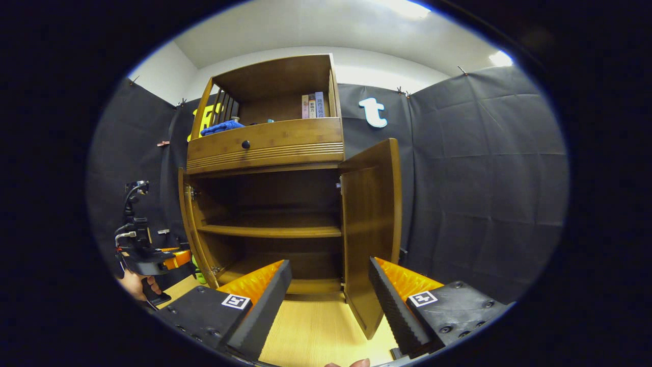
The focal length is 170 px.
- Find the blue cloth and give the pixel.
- (221,126)
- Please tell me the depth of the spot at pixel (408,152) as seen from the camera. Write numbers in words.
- one hundred seven centimetres
